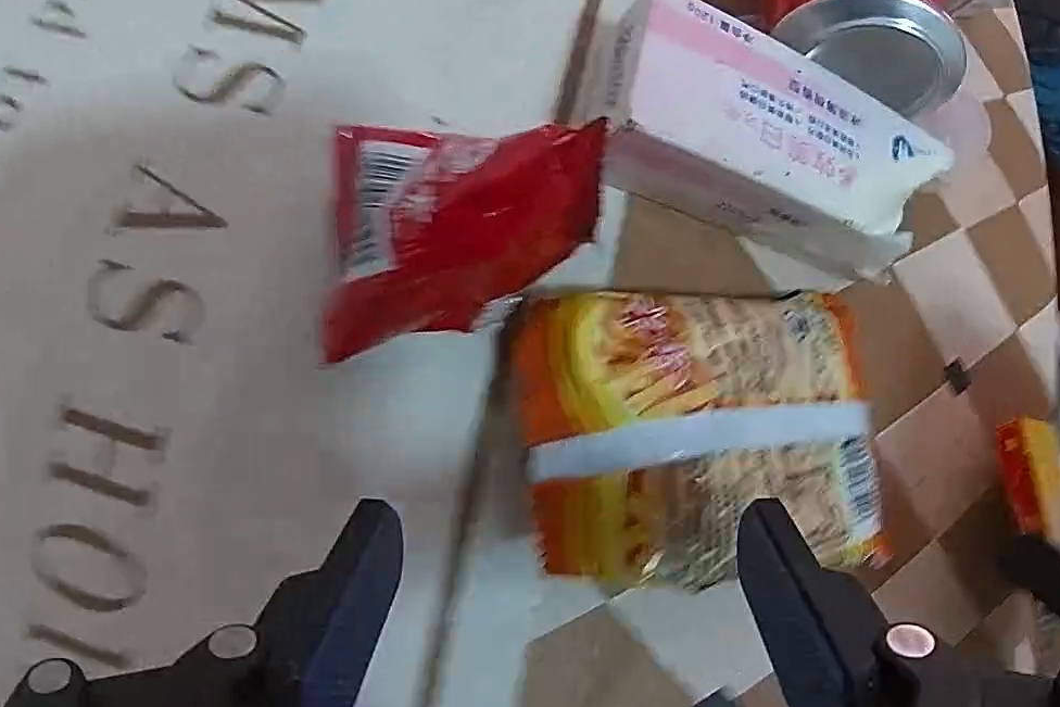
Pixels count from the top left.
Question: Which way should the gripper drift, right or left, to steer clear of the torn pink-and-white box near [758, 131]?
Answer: left

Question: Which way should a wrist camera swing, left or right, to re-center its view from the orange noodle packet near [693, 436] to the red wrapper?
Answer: left

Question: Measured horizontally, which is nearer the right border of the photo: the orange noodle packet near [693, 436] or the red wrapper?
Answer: the orange noodle packet

